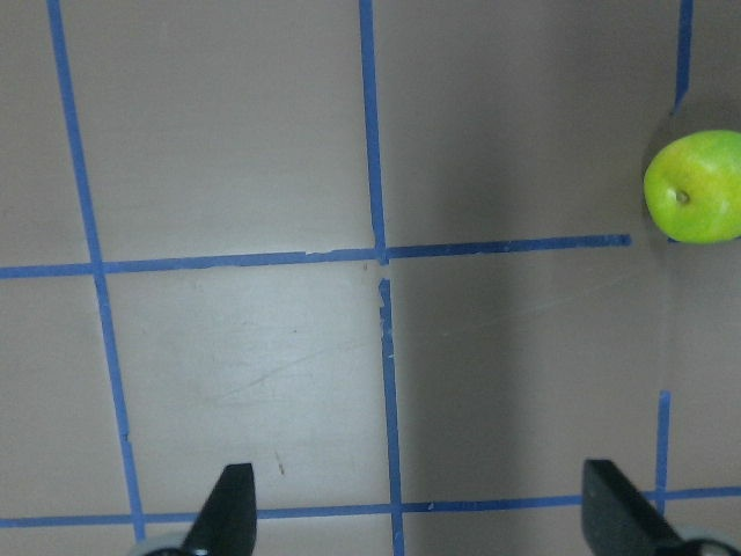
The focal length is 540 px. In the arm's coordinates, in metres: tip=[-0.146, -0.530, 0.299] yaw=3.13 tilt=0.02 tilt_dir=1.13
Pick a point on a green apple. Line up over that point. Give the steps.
Green apple: at (692, 176)
Going straight down, the gripper lands at: (393, 301)
Error right in the picture ~ 0.214 m
Error up in the picture ~ 0.096 m
Picture right, in the arm's axes = (cos(yaw), sin(yaw)) = (cos(3.13), sin(3.13)) = (-1.000, 0.012)
Picture up, in the arm's axes = (-sin(yaw), cos(yaw)) = (-0.012, -1.000)
Move = error right * picture right + error up * picture up = 0.214 * (-1.000, 0.012) + 0.096 * (-0.012, -1.000) = (-0.215, -0.093) m
Goal = tip + move = (-0.146, -0.530) + (-0.215, -0.093) = (-0.361, -0.623) m
Length of the move = sqrt((-0.215)**2 + (-0.093)**2) = 0.234 m
Lined up already (within 0.02 m)? 0.234 >= 0.02, so no
